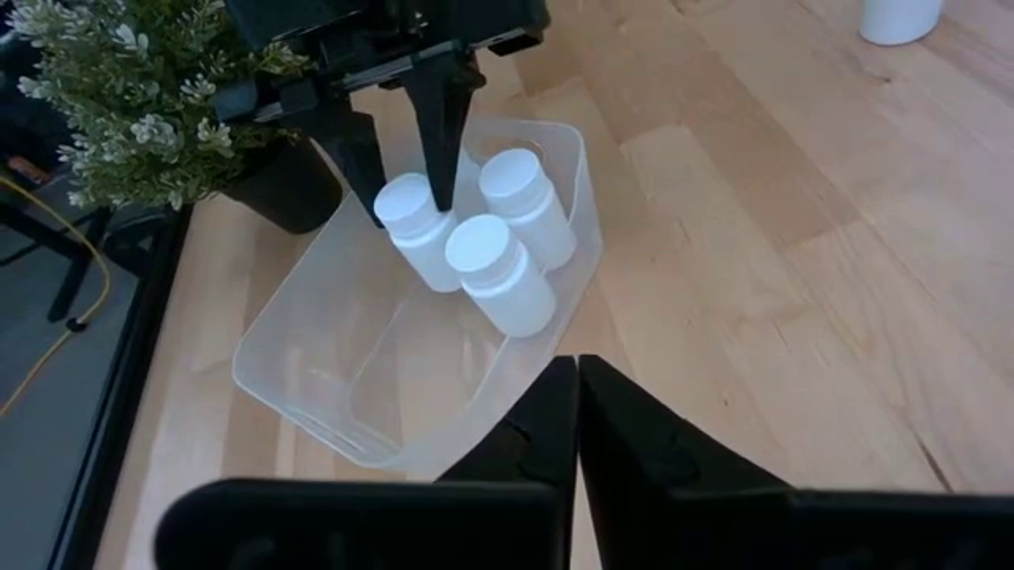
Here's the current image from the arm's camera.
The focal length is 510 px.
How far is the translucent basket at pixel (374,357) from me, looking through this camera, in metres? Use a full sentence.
The translucent basket at pixel (374,357) sits 0.343 metres from the camera.
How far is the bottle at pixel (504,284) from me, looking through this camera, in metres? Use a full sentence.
The camera sees the bottle at pixel (504,284) at a depth of 0.265 metres.
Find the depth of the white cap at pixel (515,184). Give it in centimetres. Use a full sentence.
The z-distance from the camera to the white cap at pixel (515,184) is 27.5 centimetres.
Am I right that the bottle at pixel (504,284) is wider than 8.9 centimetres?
Nope.
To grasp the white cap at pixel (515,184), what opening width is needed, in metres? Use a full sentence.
For the white cap at pixel (515,184), the width is 0.034 metres.
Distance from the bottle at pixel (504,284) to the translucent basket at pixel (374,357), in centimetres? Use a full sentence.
distance from the translucent basket at pixel (374,357) to the bottle at pixel (504,284) is roughly 12.7 centimetres
